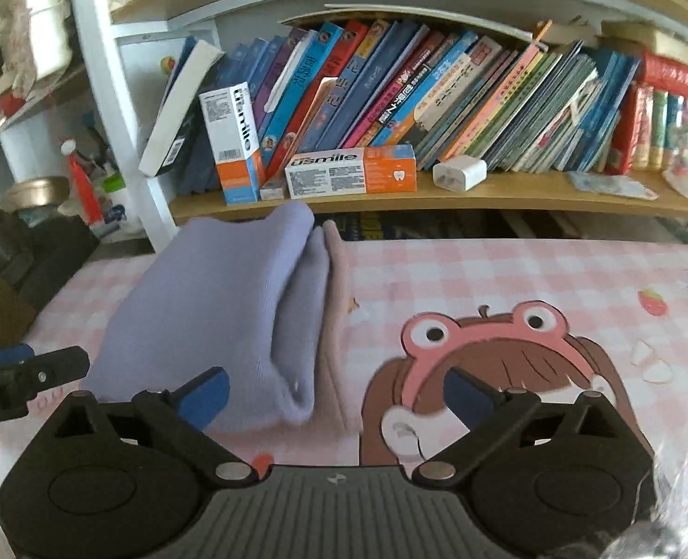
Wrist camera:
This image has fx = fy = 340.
Input: Say the depth of the folded lavender knit garment at <216, 313>.
Output: The scene depth at the folded lavender knit garment at <216, 313> is 235 millimeters.
Input: distance from camera to the upright orange-and-white box at <237, 146>?
Output: The upright orange-and-white box at <237, 146> has a depth from the camera of 356 millimeters.
Input: Can you tell how far point <541, 154> is from the camera?
Output: The camera sees point <541, 154> at a depth of 364 millimeters.
